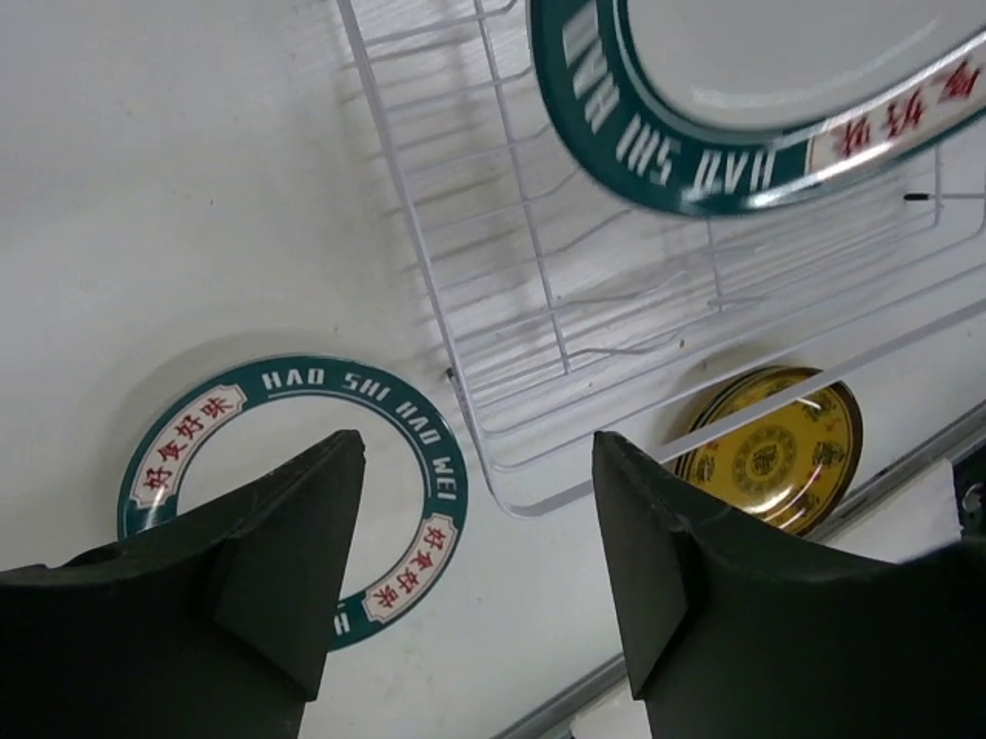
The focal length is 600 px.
Looking at the plate @ column 700, row 108, you'd find the gripper off to the left in this shot.
Direction to move the gripper sideways, away from the dish rack @ column 590, row 314: left.
For the dish rack @ column 590, row 314 versus the plate @ column 700, row 108 in the camera frame, the vertical direction is down.
toward the dish rack @ column 590, row 314, the camera-relative depth direction for the plate @ column 700, row 108: farther
